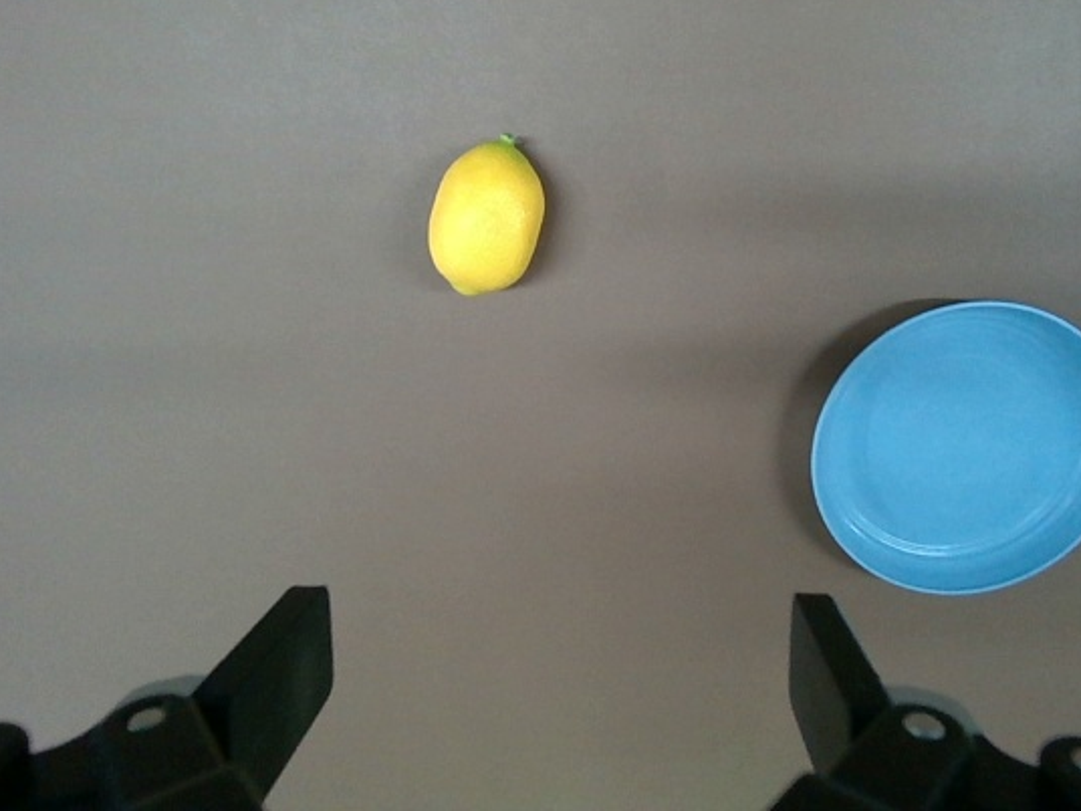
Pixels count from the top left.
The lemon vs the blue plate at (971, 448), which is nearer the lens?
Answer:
lemon
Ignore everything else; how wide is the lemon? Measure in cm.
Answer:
6.2
